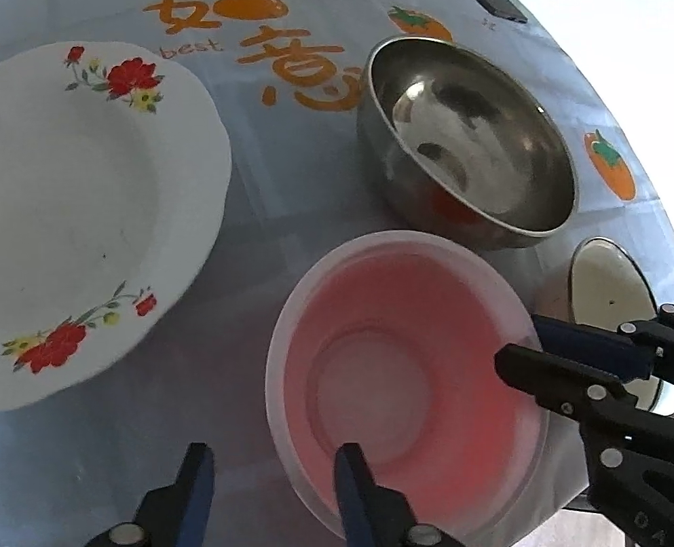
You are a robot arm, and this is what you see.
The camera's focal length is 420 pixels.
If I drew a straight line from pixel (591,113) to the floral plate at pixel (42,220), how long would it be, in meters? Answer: 0.503 meters
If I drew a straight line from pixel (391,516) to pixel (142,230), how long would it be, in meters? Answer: 0.139 meters
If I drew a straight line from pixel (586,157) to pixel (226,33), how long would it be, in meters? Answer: 0.319 meters
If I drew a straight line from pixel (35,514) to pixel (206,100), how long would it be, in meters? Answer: 0.192 meters
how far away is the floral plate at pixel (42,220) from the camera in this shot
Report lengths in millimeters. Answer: 150 millimeters
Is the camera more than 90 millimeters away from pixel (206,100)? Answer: Yes
